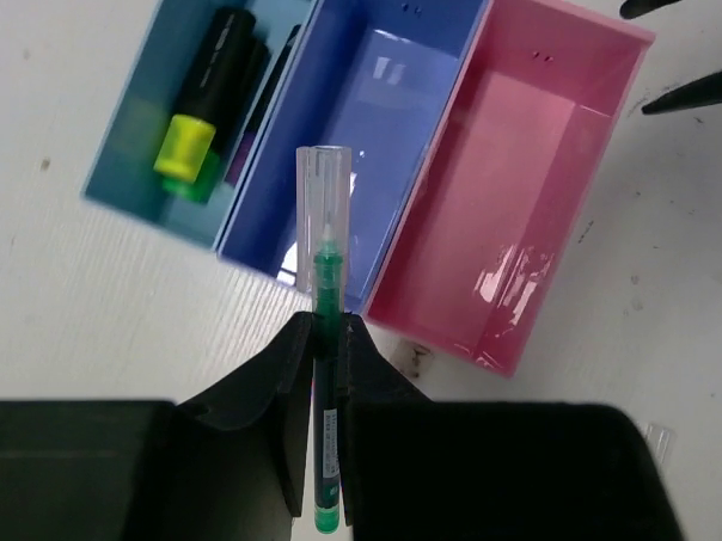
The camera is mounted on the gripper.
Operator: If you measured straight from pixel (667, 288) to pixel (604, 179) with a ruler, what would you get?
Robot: 7.4 cm.
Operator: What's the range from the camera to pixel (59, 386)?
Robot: 29.8 cm.
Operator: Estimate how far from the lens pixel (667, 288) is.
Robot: 28.1 cm.
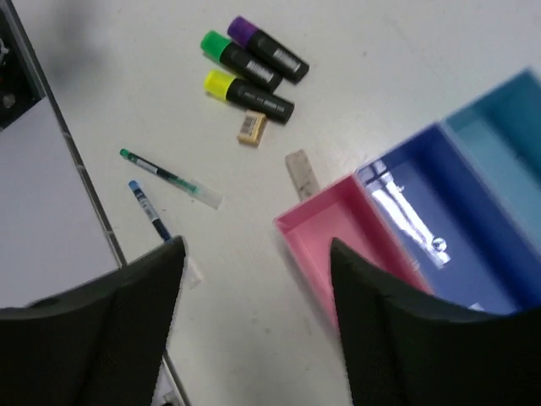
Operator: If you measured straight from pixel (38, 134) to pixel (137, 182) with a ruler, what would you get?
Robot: 17.1 cm.
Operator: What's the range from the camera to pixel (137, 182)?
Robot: 38.5 cm.
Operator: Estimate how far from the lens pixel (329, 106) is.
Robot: 34.6 cm.
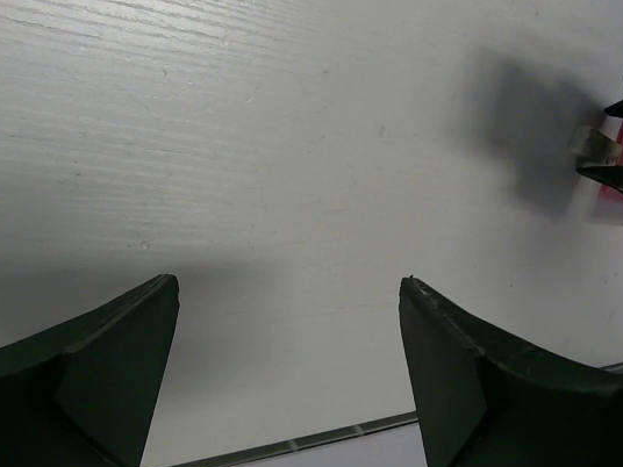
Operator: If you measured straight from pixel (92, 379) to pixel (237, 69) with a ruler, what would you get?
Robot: 16.3 cm.
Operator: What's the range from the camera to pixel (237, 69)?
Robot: 21.3 cm.
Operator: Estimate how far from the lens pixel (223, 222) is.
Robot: 23.1 cm.
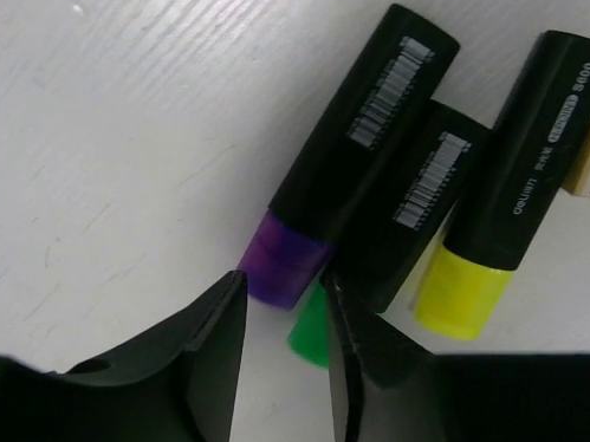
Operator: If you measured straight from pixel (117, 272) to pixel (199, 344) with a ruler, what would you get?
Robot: 11.2 cm.
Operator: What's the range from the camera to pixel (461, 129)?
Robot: 14.1 cm.
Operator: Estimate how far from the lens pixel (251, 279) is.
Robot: 16.4 cm.
